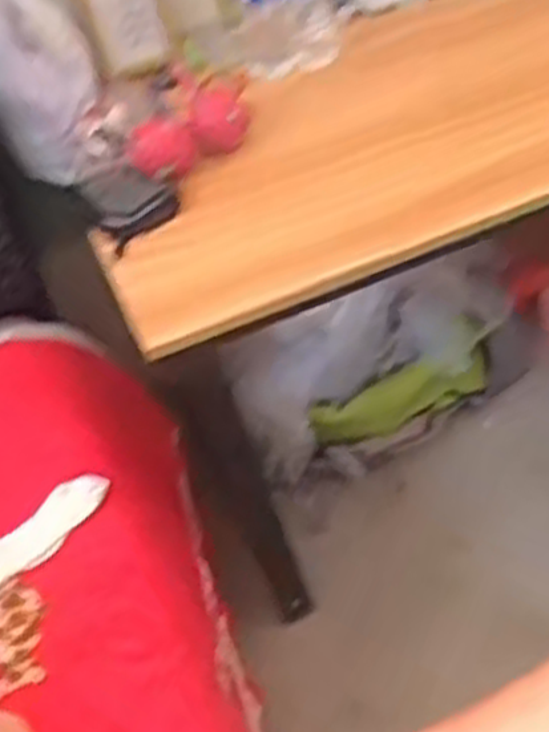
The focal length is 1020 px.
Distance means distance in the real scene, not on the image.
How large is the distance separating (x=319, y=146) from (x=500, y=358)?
638mm

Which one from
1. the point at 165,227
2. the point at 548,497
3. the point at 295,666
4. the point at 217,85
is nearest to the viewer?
the point at 165,227

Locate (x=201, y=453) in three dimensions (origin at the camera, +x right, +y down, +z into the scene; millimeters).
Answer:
(-112, 134, 1592)

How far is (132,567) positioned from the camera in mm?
1213

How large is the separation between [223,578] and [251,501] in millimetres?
123

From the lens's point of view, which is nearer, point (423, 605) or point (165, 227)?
point (165, 227)

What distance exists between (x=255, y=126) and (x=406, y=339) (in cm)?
58.2

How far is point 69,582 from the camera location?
114.6 centimetres

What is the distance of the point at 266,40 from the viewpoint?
4.738ft

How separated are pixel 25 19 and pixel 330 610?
3.230 feet

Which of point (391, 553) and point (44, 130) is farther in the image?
point (391, 553)

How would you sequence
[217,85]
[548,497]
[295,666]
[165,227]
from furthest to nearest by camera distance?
[548,497] → [295,666] → [217,85] → [165,227]

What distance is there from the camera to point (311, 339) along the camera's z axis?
67.34 inches

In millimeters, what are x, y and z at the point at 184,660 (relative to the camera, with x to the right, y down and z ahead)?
(-97, 320, 1141)

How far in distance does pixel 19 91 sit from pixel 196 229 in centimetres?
26.8

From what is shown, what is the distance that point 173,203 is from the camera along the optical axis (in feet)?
4.177

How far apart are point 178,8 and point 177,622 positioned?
0.824 meters

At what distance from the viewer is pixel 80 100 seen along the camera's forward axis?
1.298 metres

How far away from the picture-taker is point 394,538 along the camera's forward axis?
5.655 ft

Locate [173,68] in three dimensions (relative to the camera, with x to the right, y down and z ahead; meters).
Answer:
(-0.147, -0.433, 1.462)

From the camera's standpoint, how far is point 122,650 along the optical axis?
3.680ft

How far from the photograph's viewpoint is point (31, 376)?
4.332ft

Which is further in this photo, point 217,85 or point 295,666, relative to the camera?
point 295,666
